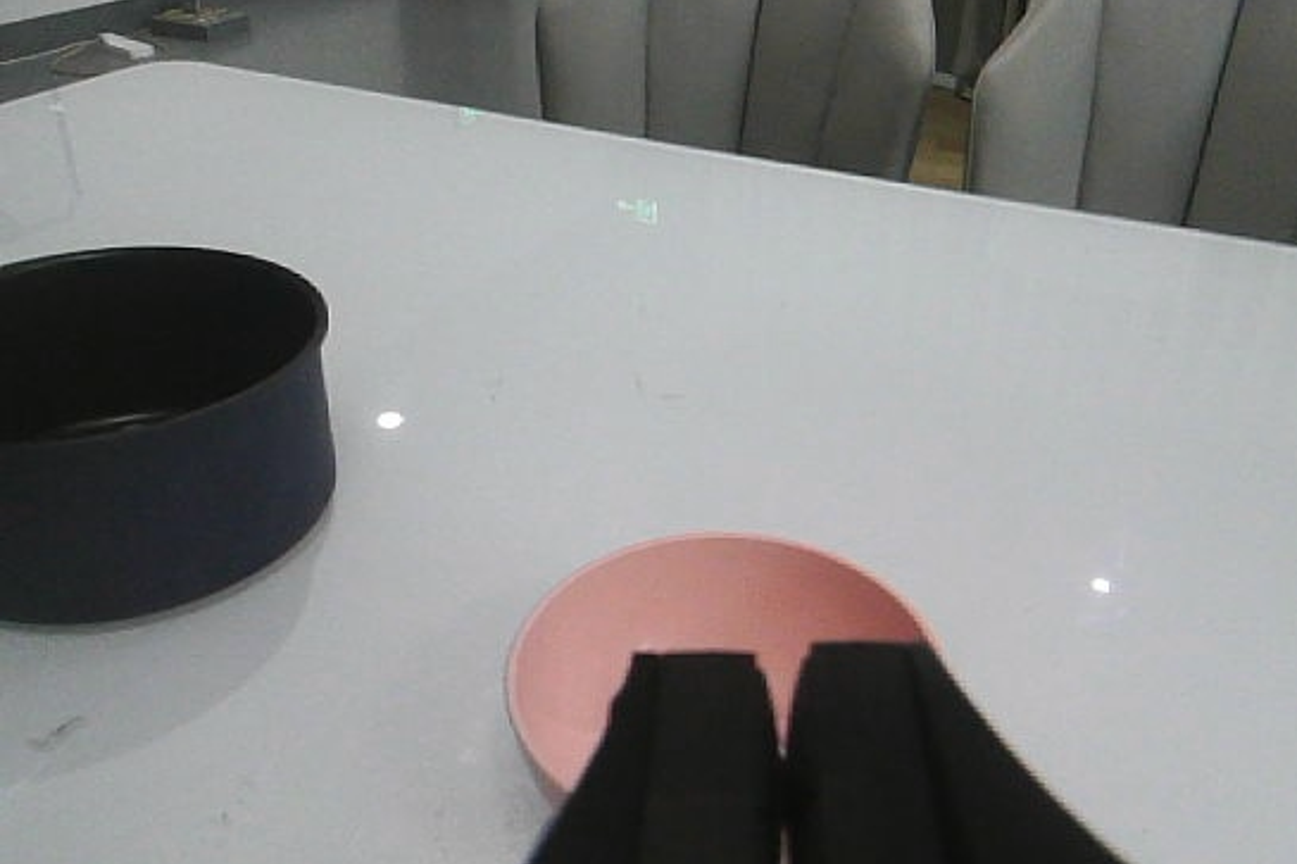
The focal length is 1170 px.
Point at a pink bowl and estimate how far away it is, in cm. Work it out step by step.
Location: (693, 624)
Endpoints: (508, 695), (892, 592)
Size in pixels = √((892 - 508)² + (695 - 592)²) = 398 px
Actual size ≈ 13.6 cm
Depth = focal length · actual size / size in pixels = 1170 · 13.6 / 398 = 40.0 cm
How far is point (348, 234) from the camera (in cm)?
78.8
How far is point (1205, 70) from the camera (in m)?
1.22
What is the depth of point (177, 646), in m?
0.44
